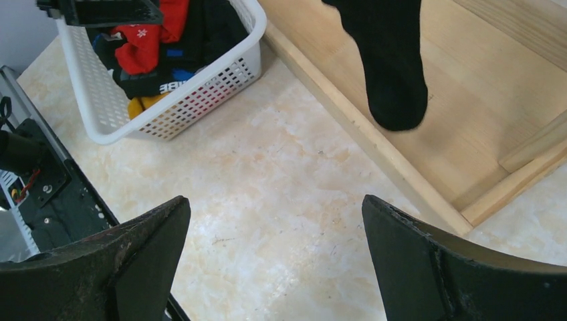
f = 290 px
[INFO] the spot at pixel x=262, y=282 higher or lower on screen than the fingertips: Lower.
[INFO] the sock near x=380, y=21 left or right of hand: Right.
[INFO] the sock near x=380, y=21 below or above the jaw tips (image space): Above.
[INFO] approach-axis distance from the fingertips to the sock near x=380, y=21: 101 millimetres.
